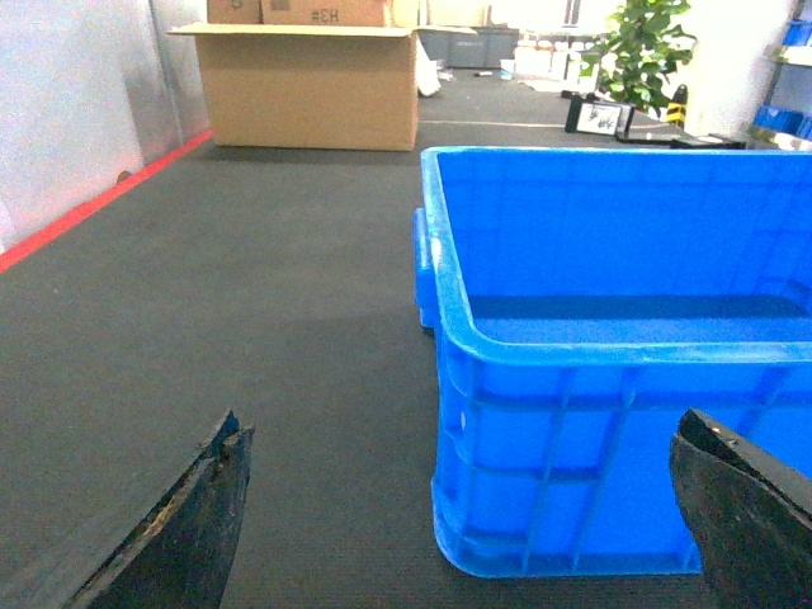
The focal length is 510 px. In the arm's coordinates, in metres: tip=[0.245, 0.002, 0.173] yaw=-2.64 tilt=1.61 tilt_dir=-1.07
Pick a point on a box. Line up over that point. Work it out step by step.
Box: at (596, 482)
Spot straight below the gripper: below the picture
Gap right in the picture ≈ 0.080 m
Gap up in the picture ≈ 0.107 m
Picture right, in the arm's axes = (cos(yaw), sin(yaw)) = (cos(-2.64), sin(-2.64)) = (-0.877, -0.481)
Picture up, in the arm's axes = (-sin(yaw), cos(yaw)) = (0.481, -0.877)
Move = gap right * picture right + gap up * picture up = 0.080 * (-0.877, -0.481) + 0.107 * (0.481, -0.877) = (-0.019, -0.132) m
Goal = tip + move = (0.245, 0.002) + (-0.019, -0.132) = (0.226, -0.130) m
Distance to move = sqrt((-0.019)^2 + (-0.132)^2) = 0.133 m
Already lined up (within 0.02 m)? 0.133 >= 0.02, so no
